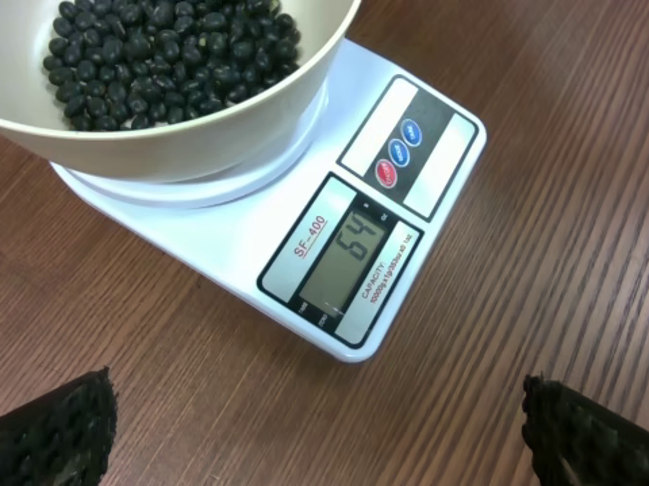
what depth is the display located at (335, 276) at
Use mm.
203 mm
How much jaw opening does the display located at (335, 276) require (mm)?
19 mm
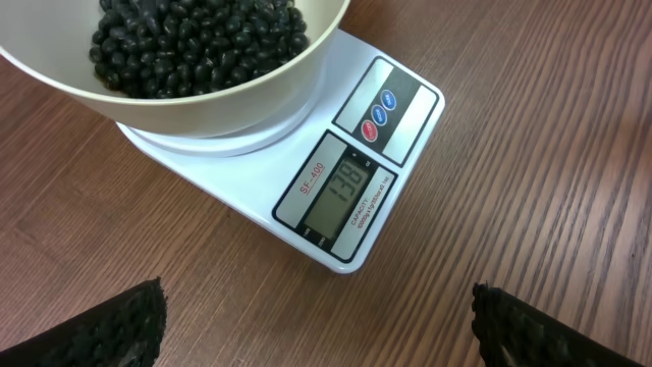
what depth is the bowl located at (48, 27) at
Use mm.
168 mm
